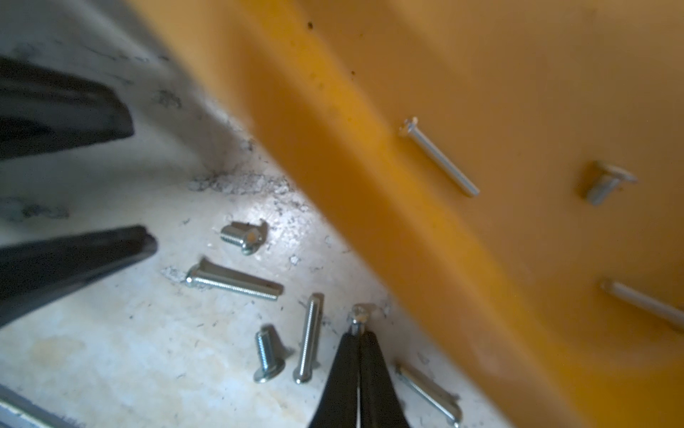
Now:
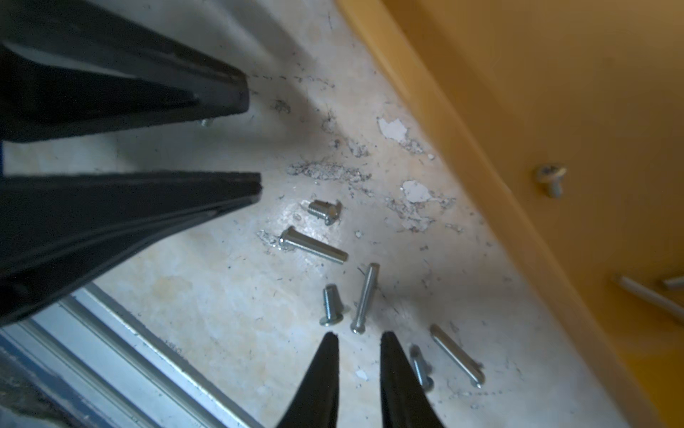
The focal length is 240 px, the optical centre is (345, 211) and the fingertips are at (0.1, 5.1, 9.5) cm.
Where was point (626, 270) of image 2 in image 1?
[621, 274]
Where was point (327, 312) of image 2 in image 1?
[263, 363]
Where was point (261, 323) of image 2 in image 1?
[184, 381]
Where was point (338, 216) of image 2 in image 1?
[265, 239]
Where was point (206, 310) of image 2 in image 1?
[109, 373]
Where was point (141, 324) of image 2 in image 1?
[25, 399]
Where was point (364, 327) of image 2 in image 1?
[311, 374]
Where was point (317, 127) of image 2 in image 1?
[221, 125]
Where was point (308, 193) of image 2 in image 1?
[221, 214]
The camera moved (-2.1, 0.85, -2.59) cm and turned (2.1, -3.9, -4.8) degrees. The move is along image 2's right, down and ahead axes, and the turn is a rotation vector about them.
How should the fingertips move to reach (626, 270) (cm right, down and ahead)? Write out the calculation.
Same point in image 1: (621, 274)
Lens distortion: small
With the camera's turn undone = (621, 274) rotated by (-2.1, 3.9, 4.8) degrees = (659, 316)
Disparity in y = 316 - 270 = 46 px
Pixels from centre = 316 - 211 = 105 px
Depth = (focal length · move down - pixels from centre · move ahead) / disparity = (240 · 0.85 - 105 · (-2.59)) / 46 = (204 - (-271.95)) / 46 = 475.95 / 46 = 10.3 cm
Right of the camera = (x - centre x) · depth / focal length = (626 - 345) · 10.3 / 240 = 12.1 cm
Down from the camera = (y - centre y) · depth / focal length = (270 - 211) · 10.3 / 240 = 2.5 cm
From the fingertips = (right, down, depth) - fingertips = (12.1, 2.5, 10.3) - (0.1, 5.1, 9.5) = (12.0, -2.6, 0.8) cm
If I closed now, would that point be between the fingertips? no
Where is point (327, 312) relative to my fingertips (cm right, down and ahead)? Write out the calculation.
Same point in image 1: (263, 363)
Lens distortion: small
With the camera's turn undone = (263, 363) rotated by (-2.1, 3.9, 4.8) degrees = (266, 365)
Disparity in x = 266 - 327 = -61 px
Pixels from centre = 266 - 345 = -79 px
Depth = (focal length · move right - pixels from centre · move ahead) / disparity = (240 · (-2.1) - (-79) · (-2.59)) / (-61) = (-504 - 204.61) / (-61) = -708.61 / (-61) = 11.6 cm
Right of the camera ≈ -0.9 cm
Down from the camera ≈ 4.5 cm
From the fingertips = (right, down, depth) - fingertips = (-0.9, 4.5, 11.6) - (0.1, 5.1, 9.5) = (-1.0, -0.6, 2.1) cm
If I closed now, would that point be between the fingertips? no
